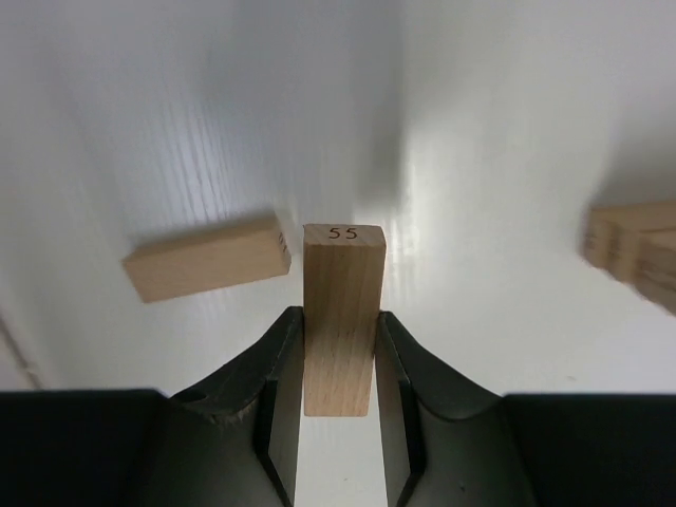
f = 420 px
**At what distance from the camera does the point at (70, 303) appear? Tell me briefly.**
21.4 cm or so.

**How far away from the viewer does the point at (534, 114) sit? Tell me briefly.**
16.9 cm, roughly.

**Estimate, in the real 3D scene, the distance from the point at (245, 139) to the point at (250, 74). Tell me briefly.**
Approximately 2.6 cm.

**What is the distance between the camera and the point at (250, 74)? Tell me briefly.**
16.3 cm from the camera.

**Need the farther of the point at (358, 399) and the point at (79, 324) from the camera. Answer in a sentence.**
The point at (79, 324) is farther.

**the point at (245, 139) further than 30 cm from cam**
nope

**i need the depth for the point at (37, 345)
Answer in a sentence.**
It's roughly 22.7 cm from the lens.

